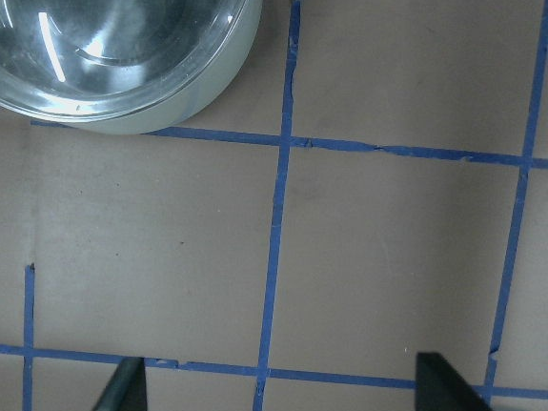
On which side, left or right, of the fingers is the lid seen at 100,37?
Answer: Left
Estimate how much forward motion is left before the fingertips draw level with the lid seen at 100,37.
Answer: ~25 centimetres
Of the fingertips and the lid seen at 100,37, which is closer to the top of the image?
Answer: The lid seen at 100,37
